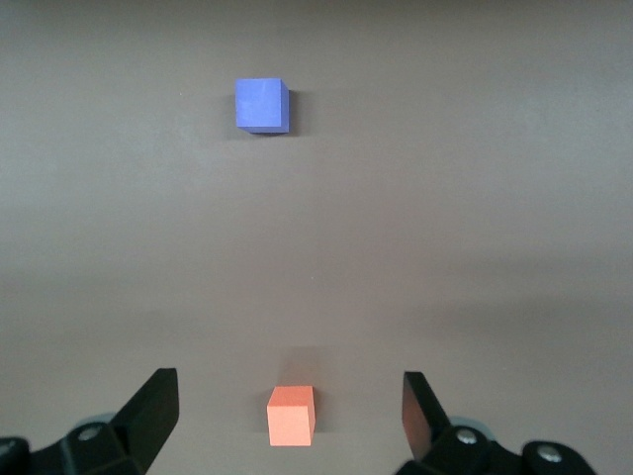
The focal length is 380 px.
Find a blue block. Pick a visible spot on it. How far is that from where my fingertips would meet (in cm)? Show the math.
Where the fingertips would meet: pixel (293, 378), depth ≈ 16.4 cm
Blue block: pixel (262, 98), depth ≈ 48.9 cm
Ahead = object depth - fingertip depth = 48.9 - 16.4 = 32.5 cm
Right of the fingertips ≈ -6.1 cm
Down from the fingertips ≈ -24.0 cm
Total distance = √(ahead² + right² + down²) = √(32.5² + (-6.1)² + (-24.0)²) = 40.9 cm
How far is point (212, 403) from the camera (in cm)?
62.1
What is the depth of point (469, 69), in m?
0.52
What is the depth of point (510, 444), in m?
0.59
